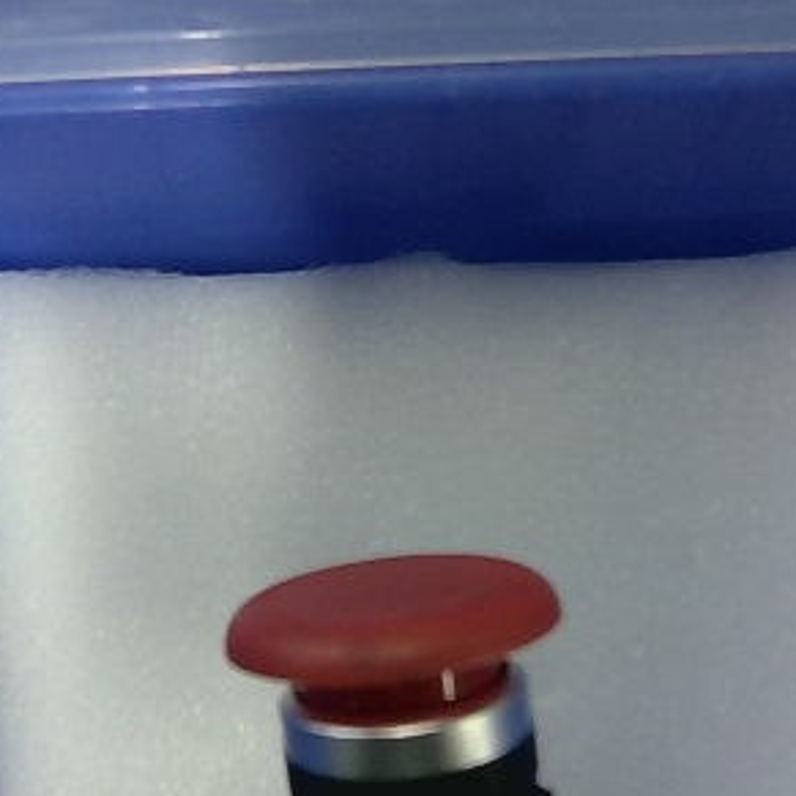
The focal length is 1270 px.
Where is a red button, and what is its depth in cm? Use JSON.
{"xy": [406, 635], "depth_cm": 14.3}
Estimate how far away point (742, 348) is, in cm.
22.4
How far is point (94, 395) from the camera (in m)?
0.223
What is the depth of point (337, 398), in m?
0.224
